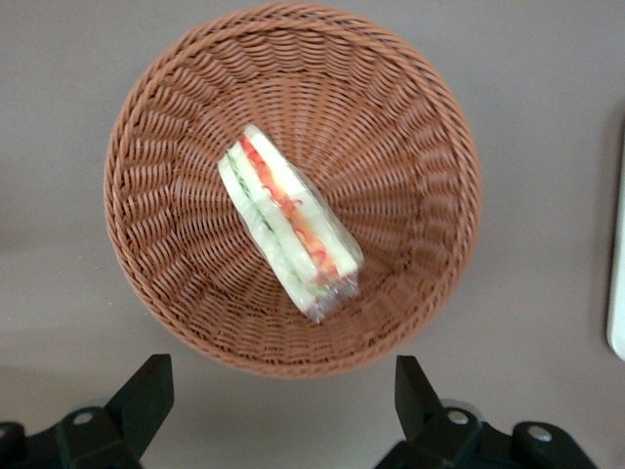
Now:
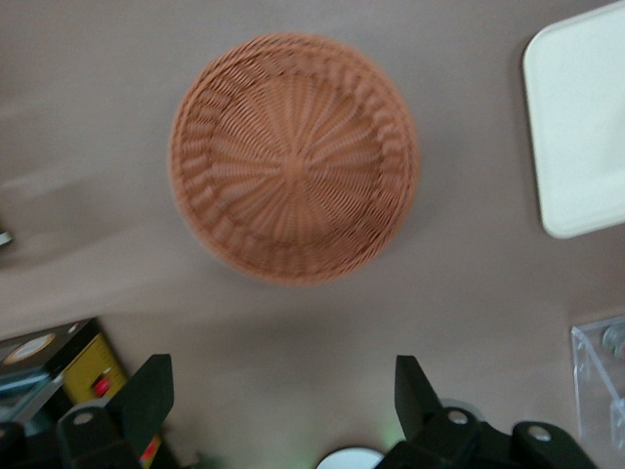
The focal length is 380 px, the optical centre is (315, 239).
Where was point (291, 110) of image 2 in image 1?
[305, 125]
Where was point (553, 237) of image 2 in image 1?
[618, 358]
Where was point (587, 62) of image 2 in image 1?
out of view
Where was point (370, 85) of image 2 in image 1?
[427, 110]
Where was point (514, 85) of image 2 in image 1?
[609, 152]
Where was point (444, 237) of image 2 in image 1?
[477, 335]
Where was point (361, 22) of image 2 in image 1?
[426, 25]
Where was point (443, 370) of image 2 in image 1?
out of view
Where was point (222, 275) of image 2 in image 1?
[160, 335]
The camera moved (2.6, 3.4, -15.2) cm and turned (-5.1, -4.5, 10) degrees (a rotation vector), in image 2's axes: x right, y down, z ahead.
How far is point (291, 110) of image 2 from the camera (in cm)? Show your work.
In image 1: (305, 125)
Lens distortion: small
Without the rotation = (305, 125) rotated by (5.1, 4.5, -10) degrees = (312, 88)
Shift in y = 88 - 110 = -22 px
Pixels from centre = 88 - 239 = -151 px
Depth = (focal length × move down - pixels from centre × move ahead) / shift = (380 × 3.4 - (-151) × (-15.2)) / (-22) = (1292 - 2295.2) / (-22) = -1003.2 / (-22) = 45.6 cm
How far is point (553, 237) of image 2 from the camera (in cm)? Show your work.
In image 1: (618, 358)
Lens distortion: small
Without the rotation = (618, 358) rotated by (5.1, 4.5, -10) degrees = (678, 270)
Shift in x = 678 - 553 = 125 px
Pixels from centre = 678 - 315 = 363 px
Depth = (focal length × move right - pixels from centre × move ahead) / shift = (380 × 2.6 - 363 × (-15.2)) / 125 = (988 - (-5517.6)) / 125 = 6505.6 / 125 = 52.0 cm
